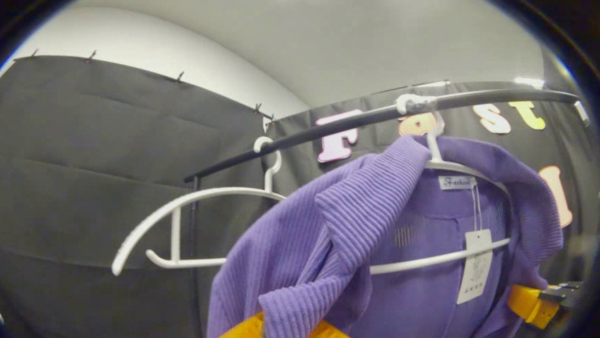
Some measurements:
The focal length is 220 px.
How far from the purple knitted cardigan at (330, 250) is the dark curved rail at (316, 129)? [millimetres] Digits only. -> 210
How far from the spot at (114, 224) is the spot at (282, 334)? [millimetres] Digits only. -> 859
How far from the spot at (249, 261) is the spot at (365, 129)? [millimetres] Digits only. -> 1070
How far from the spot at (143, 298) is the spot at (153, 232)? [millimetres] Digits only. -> 317
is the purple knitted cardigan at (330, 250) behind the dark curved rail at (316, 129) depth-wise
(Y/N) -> N
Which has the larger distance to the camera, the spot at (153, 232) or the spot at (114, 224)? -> spot at (153, 232)
